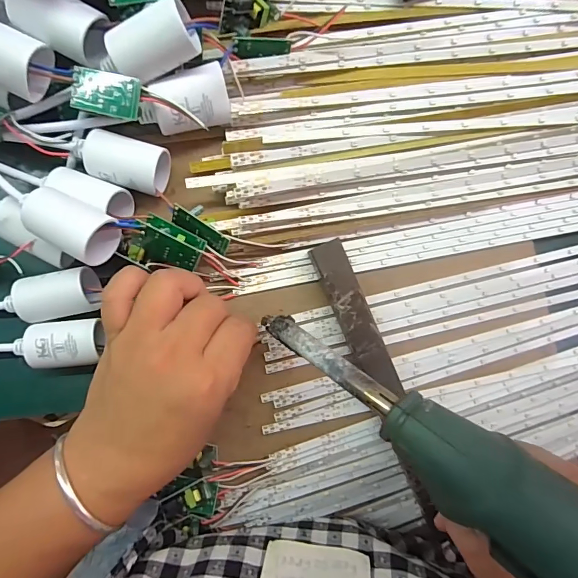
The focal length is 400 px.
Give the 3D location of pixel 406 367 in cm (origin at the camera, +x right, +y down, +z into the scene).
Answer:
(8.1, 5.6, 27.6)

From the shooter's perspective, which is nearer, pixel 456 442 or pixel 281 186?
pixel 456 442

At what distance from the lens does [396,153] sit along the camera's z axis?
262 mm

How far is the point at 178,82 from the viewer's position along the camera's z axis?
0.230 metres

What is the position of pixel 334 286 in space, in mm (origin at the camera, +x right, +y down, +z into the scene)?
(28, -1, 253)

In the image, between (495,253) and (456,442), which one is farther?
(495,253)

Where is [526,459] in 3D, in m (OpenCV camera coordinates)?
(0.093, 0.068, 0.155)

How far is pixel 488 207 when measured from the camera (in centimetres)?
28.0

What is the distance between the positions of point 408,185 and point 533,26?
5.29 inches

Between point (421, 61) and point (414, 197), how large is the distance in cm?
8.7

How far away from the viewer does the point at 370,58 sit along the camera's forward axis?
0.267 meters

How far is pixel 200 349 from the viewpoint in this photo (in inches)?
7.80

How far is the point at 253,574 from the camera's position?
20.8 centimetres

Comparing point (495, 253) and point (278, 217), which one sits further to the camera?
point (495, 253)

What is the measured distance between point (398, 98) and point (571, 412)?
0.812 feet

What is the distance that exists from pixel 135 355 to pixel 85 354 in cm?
6.4

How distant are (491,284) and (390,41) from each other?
172 millimetres

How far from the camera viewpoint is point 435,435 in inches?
6.49

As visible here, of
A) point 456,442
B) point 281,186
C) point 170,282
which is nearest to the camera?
point 456,442

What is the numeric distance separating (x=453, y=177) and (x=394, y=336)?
0.112 m

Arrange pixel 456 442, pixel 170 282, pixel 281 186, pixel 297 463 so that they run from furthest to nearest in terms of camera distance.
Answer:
pixel 297 463 → pixel 281 186 → pixel 170 282 → pixel 456 442

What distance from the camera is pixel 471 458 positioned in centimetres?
15.8

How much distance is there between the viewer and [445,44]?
0.275 m
